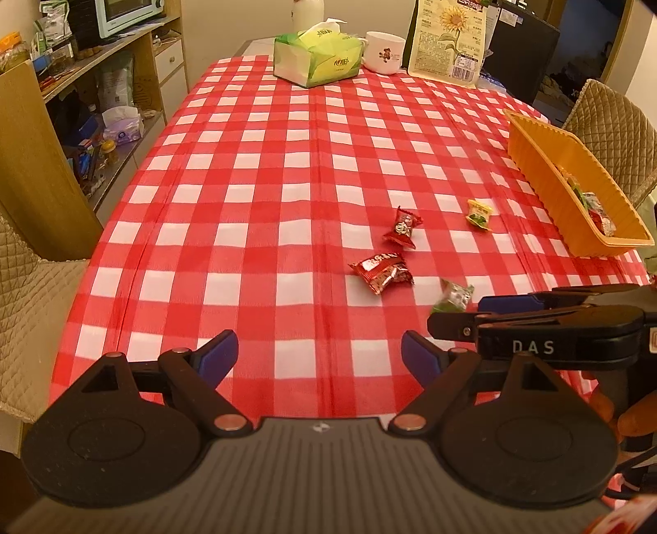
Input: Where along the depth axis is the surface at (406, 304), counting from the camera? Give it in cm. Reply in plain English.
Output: Somewhere near 23.9 centimetres.
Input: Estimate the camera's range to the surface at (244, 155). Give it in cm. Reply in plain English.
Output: The depth is 33.7 centimetres.
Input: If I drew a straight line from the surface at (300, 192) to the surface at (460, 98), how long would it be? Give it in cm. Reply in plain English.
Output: Just about 48.1 centimetres.
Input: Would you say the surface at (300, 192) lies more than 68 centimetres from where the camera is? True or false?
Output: False
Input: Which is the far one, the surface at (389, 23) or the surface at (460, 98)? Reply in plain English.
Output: I'd go with the surface at (389, 23).
